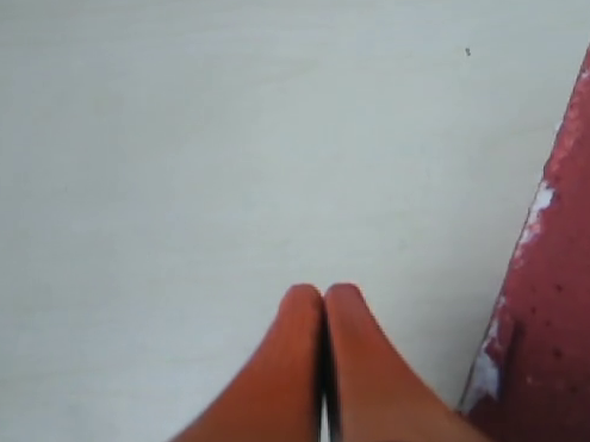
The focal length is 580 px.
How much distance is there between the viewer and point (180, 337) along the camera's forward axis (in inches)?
7.75

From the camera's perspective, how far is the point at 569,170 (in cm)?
11.9

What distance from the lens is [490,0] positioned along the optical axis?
21.7 centimetres

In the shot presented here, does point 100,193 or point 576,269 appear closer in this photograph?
point 576,269

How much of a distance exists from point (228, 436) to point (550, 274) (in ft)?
0.240

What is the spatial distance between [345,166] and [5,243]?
0.129 m

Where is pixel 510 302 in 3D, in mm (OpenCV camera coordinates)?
(42, 16, 114)

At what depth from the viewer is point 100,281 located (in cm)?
21.0

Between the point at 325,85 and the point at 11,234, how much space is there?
0.130 metres

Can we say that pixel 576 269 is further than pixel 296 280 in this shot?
No

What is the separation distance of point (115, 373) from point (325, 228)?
83 mm

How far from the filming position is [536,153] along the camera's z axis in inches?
7.57

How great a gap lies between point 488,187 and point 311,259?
2.48 inches

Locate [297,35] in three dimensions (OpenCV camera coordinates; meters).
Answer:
(0.001, -0.074, 0.230)

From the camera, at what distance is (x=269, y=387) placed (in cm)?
8.1

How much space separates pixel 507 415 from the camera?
108mm

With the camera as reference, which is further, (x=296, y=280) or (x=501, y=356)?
(x=296, y=280)

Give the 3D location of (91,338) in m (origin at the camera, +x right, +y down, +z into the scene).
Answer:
(-0.068, 0.039, 0.204)

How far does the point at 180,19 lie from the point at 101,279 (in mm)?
113

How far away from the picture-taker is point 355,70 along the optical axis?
0.716 ft

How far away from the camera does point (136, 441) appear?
189 mm
